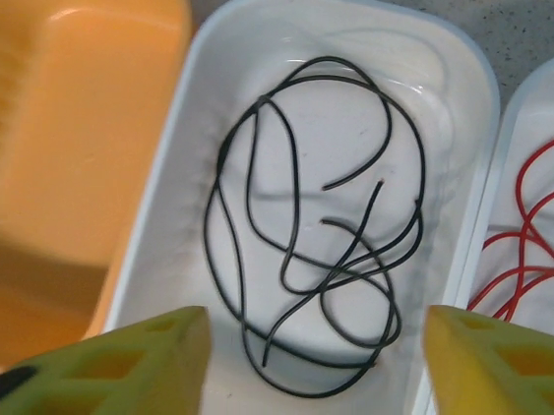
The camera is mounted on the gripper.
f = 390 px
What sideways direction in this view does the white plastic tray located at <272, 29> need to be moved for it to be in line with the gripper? right
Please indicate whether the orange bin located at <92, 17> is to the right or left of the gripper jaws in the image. left
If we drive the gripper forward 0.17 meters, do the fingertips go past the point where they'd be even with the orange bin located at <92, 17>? nope
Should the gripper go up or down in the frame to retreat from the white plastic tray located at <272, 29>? down
